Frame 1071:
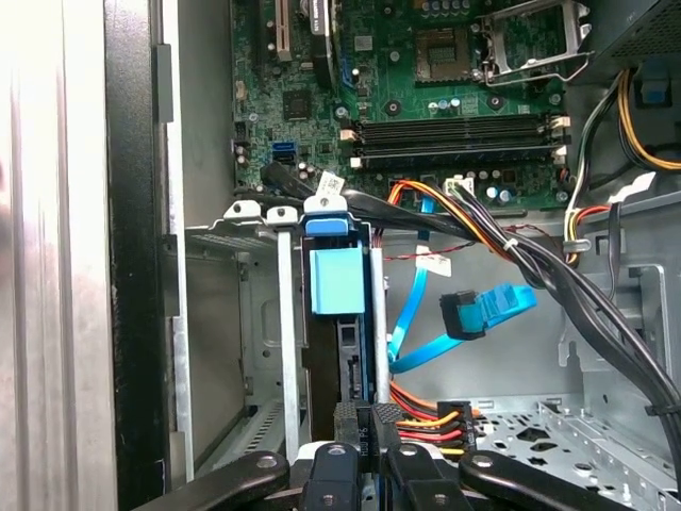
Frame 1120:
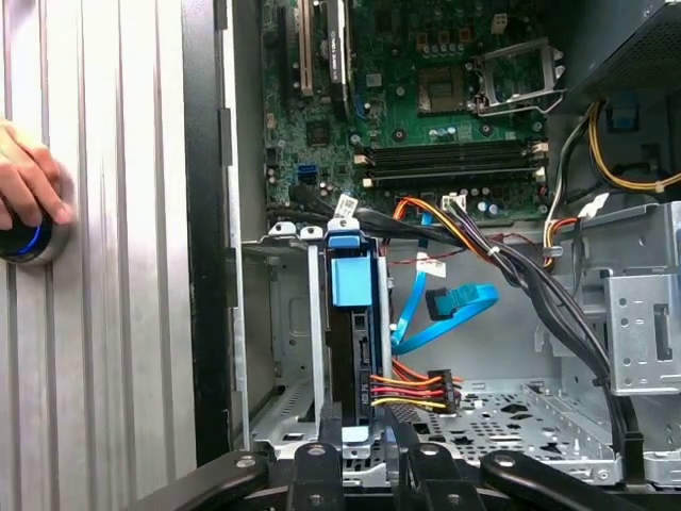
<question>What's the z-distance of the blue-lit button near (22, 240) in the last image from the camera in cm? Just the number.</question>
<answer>38.5</answer>
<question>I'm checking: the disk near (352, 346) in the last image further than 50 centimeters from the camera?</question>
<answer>no</answer>
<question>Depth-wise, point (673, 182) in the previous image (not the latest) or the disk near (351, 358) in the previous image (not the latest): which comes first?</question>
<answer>disk near (351, 358) in the previous image (not the latest)</answer>
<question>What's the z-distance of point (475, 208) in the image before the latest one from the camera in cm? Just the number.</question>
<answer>26.0</answer>
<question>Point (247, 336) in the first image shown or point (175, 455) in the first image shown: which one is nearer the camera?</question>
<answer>point (175, 455) in the first image shown</answer>
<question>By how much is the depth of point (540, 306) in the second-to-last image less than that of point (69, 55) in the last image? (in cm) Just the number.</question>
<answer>10.5</answer>
